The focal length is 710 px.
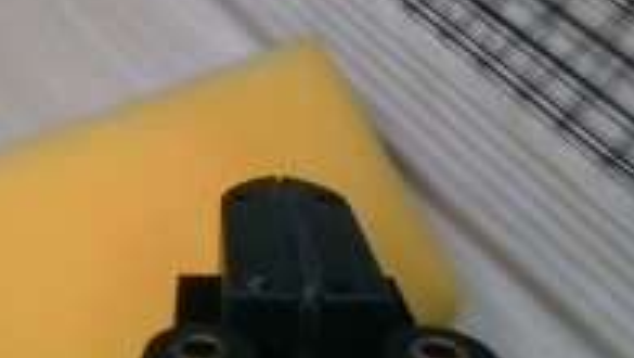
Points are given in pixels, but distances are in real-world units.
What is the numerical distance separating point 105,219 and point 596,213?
0.374 ft

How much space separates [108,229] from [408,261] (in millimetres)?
65

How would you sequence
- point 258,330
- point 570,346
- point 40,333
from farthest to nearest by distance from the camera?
point 570,346 > point 40,333 > point 258,330

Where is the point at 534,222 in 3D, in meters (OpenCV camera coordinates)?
(0.050, 0.010, 0.175)

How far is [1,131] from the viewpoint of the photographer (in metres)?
0.18

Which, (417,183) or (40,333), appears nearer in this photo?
(40,333)

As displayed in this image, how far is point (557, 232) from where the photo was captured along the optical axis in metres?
0.17

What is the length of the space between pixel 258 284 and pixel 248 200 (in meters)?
0.02

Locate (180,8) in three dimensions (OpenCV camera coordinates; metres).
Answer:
(-0.040, -0.050, 0.204)

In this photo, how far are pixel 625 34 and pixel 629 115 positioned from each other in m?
0.03

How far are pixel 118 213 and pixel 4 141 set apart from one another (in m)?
0.05

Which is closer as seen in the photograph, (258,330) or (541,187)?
(258,330)

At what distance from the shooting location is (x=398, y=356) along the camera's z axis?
7.2 centimetres

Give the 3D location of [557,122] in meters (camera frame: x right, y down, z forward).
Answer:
(0.059, -0.014, 0.187)

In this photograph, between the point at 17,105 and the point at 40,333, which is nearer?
the point at 40,333

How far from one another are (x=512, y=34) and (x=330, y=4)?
0.05 metres

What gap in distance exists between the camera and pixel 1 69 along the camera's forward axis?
0.19 meters

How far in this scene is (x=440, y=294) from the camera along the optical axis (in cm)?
15.1

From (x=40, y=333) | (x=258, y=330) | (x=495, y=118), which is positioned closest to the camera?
(x=258, y=330)

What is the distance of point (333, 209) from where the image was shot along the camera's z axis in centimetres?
9.4

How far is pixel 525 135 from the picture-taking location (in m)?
0.19

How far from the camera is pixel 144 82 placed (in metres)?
0.19

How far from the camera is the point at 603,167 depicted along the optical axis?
7.16 inches
